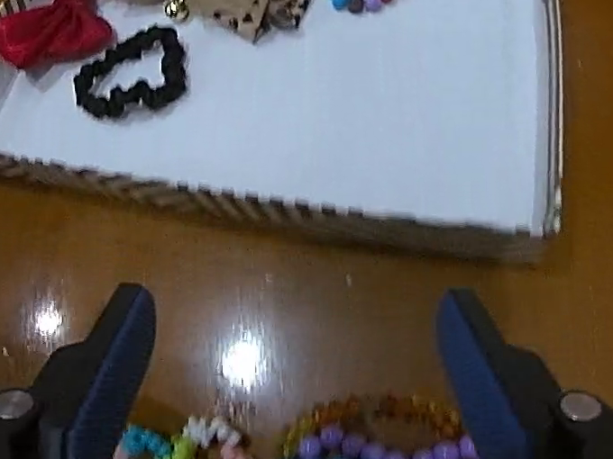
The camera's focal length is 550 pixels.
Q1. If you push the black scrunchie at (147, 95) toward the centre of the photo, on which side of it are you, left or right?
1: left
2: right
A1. 1

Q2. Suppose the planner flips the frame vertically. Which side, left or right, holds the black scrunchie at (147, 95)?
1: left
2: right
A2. 1

